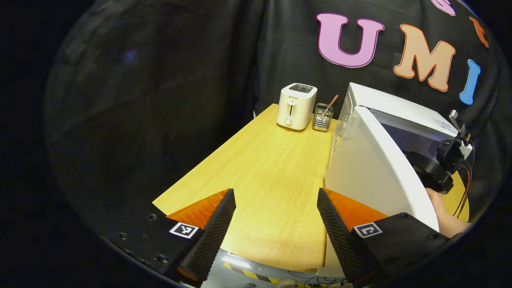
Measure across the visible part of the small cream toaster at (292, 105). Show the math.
True size: about 13.6 cm
Edge pixels: (278, 103), (312, 110)
Size in pixels = sqrt((312 - 278)^2 + (110 - 103)^2) = 35 px
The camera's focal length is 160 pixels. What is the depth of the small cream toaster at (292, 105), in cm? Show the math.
Distance = focal length * true size / size in pixels = 160 * 13.6 / 35 = 62.2 cm
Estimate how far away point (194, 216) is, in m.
0.081
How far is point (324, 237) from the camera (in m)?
0.241
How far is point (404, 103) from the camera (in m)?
0.381
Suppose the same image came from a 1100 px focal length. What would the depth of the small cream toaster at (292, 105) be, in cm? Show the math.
Distance = focal length * true size / size in pixels = 1100 * 13.6 / 35 = 427.4 cm
